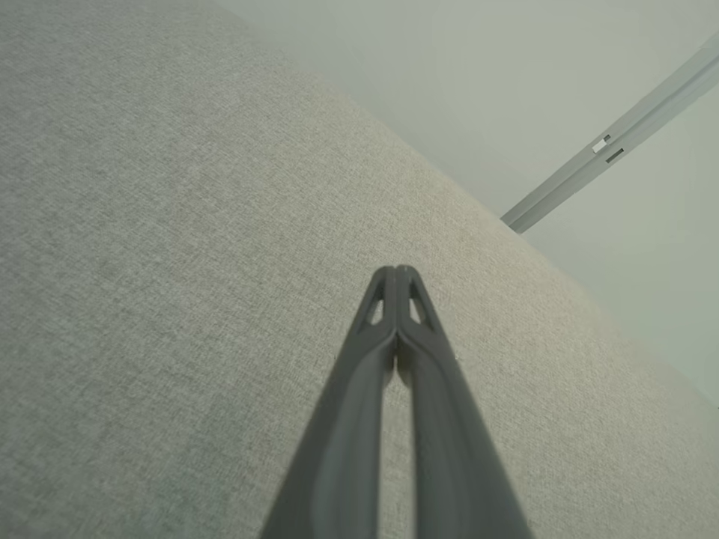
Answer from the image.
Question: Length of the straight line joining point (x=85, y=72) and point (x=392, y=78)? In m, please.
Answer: 0.494

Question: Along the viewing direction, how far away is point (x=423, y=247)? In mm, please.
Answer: 266

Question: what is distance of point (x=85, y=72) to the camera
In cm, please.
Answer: 19.4

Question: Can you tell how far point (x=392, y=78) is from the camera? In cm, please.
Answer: 59.3

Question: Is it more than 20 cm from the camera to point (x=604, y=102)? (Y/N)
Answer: Y

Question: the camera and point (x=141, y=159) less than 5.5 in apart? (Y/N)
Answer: N

